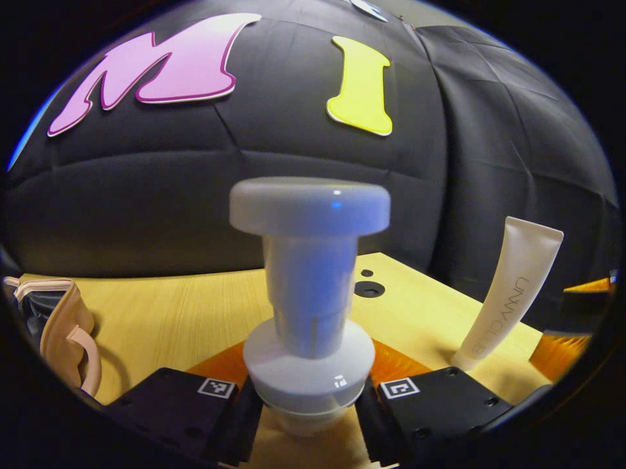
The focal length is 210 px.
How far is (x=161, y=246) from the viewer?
0.946 feet

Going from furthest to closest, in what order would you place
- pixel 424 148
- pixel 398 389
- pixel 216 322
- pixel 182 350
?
pixel 424 148 > pixel 216 322 > pixel 182 350 > pixel 398 389

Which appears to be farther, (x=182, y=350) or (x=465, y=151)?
(x=465, y=151)

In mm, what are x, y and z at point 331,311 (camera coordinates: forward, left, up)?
(63, -6, -28)

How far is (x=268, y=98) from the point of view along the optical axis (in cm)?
25.0

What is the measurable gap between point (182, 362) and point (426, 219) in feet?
2.011

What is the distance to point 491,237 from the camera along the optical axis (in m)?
0.446

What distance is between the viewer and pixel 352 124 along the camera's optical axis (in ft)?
1.070

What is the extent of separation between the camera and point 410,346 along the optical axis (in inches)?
7.79

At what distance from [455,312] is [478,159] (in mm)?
498

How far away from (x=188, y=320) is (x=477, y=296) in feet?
2.398

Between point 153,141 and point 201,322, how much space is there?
0.964 feet

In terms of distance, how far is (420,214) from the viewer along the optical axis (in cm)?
49.3

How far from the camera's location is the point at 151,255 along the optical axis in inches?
11.28

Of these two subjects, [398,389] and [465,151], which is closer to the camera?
[398,389]

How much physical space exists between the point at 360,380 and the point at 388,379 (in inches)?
0.72

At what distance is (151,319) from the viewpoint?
20.8 cm

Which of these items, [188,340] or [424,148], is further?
[424,148]

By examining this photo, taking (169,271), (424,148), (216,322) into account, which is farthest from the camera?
(424,148)

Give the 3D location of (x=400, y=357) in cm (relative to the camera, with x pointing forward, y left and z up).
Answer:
(9.0, -4.8, -7.7)

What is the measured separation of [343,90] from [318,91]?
0.055 meters

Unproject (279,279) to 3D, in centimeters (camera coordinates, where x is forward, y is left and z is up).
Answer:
(6.1, 1.0, -1.5)

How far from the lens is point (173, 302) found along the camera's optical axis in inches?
10.14
